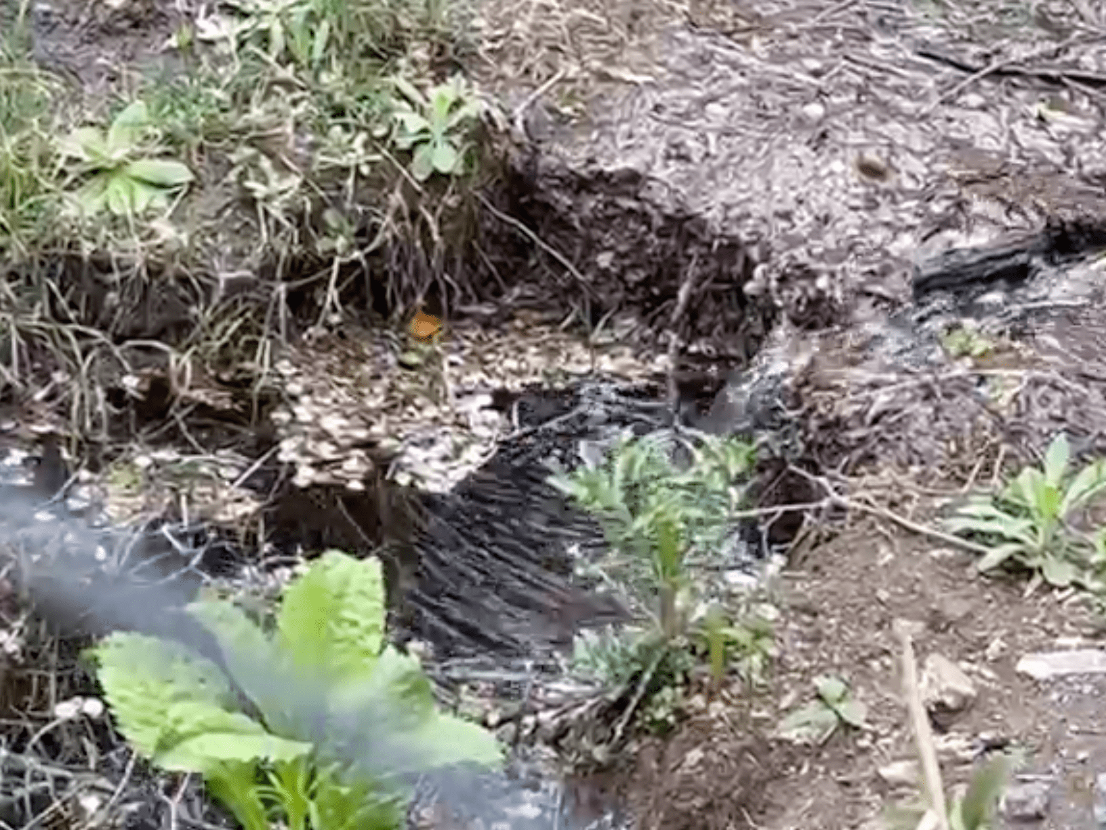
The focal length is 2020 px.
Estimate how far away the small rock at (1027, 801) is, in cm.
225.6
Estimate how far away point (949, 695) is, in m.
2.455
